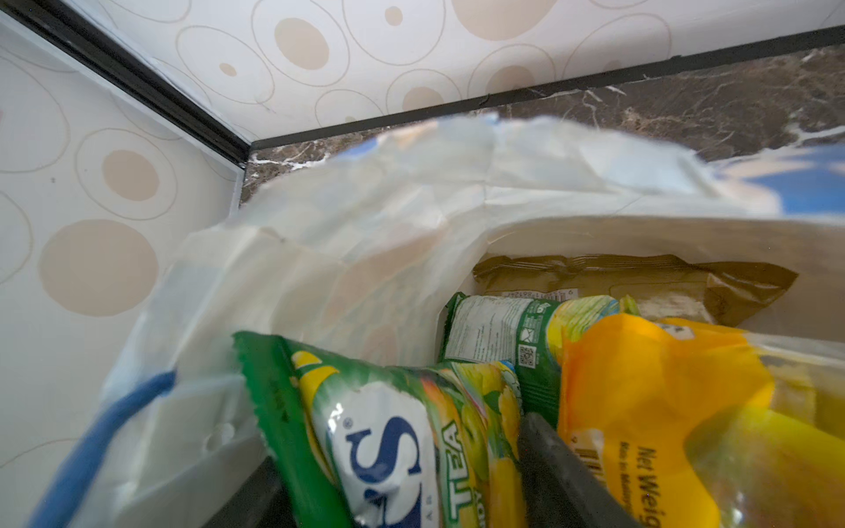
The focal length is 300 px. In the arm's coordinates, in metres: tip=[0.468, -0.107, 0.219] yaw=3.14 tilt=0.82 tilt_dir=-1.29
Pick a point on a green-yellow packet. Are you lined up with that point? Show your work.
Green-yellow packet: at (402, 412)
Spot straight below the gripper: (416, 434)
Gap right in the image ≈ 0.002 m
Gap up in the image ≈ 0.009 m
Image right, in the arm's axes = (cos(yaw), sin(yaw)) = (cos(3.14), sin(3.14)) = (-1.000, 0.002)
Image up, in the arm's axes = (-sin(yaw), cos(yaw)) = (-0.002, -1.000)
Move = gap right * image right + gap up * image up = 0.002 * (-1.000, 0.002) + 0.009 * (-0.002, -1.000) = (-0.002, -0.009) m
Target = tip + move = (0.468, -0.107) + (-0.002, -0.009) = (0.466, -0.116) m
Distance to move = sqrt((-0.002)^2 + (-0.009)^2) = 0.009 m
Lined up (within 0.02 m)? 0.009 < 0.02, so yes
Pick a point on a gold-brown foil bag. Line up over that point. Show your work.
Gold-brown foil bag: at (641, 283)
Spot straight below the gripper: (416, 434)
Gap right in the image ≈ 0.125 m
Gap up in the image ≈ 0.071 m
Image right, in the arm's axes = (cos(yaw), sin(yaw)) = (cos(3.14), sin(3.14)) = (-1.000, 0.002)
Image up, in the arm's axes = (-sin(yaw), cos(yaw)) = (-0.002, -1.000)
Move = gap right * image right + gap up * image up = 0.125 * (-1.000, 0.002) + 0.071 * (-0.002, -1.000) = (-0.125, -0.071) m
Target = tip + move = (0.468, -0.107) + (-0.125, -0.071) = (0.343, -0.178) m
Distance to move = sqrt((-0.125)^2 + (-0.071)^2) = 0.144 m
Lined up before moving (within 0.02 m)? 0.144 >= 0.02, so no
